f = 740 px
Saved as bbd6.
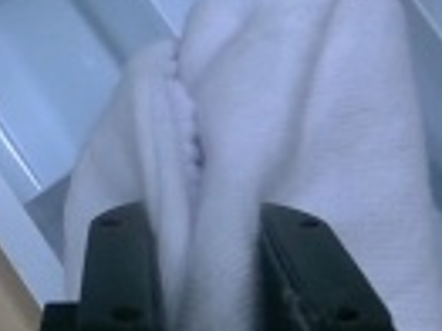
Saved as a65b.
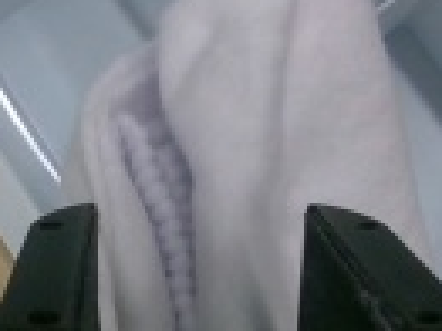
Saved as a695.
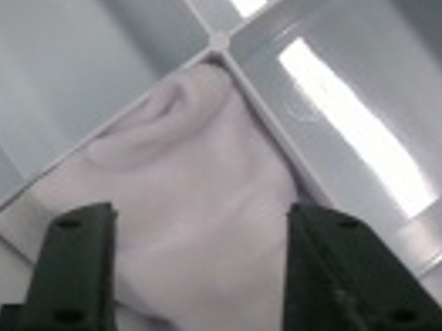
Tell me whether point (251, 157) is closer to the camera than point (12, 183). yes
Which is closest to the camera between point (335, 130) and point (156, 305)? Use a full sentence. For point (335, 130) versus point (156, 305), closer to the camera is point (156, 305).
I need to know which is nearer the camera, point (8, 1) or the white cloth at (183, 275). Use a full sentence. Of point (8, 1) and the white cloth at (183, 275), the lower depth value goes to the white cloth at (183, 275).
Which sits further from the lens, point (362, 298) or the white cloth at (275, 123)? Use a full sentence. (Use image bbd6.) Comparing the white cloth at (275, 123) with point (362, 298), the object at greater depth is the white cloth at (275, 123).
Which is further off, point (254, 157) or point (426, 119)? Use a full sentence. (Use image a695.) When point (254, 157) and point (426, 119) are compared by camera distance, the farther is point (426, 119).
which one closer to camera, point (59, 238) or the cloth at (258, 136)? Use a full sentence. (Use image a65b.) Comparing how far point (59, 238) and the cloth at (258, 136) are from the camera, the nearer is point (59, 238).
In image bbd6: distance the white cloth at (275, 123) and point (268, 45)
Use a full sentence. The straight-line distance between the white cloth at (275, 123) and point (268, 45) is 0.7 in.
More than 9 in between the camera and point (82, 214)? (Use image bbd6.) no
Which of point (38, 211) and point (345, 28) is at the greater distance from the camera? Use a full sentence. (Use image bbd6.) Comparing how far point (38, 211) and point (345, 28) are from the camera, the farther is point (38, 211).
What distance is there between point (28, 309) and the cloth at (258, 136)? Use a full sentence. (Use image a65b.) As the crow flies, point (28, 309) to the cloth at (258, 136) is 3.1 in.
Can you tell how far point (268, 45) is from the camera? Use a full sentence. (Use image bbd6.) The distance from the camera to point (268, 45) is 5.0 in.
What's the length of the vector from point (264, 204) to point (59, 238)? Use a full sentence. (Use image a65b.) The distance separating point (264, 204) and point (59, 238) is roughly 2.1 in.
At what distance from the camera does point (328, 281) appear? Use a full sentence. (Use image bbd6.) The camera depth at point (328, 281) is 3.3 in.
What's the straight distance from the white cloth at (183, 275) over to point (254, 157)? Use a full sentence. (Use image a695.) The white cloth at (183, 275) and point (254, 157) are 1.1 in apart.
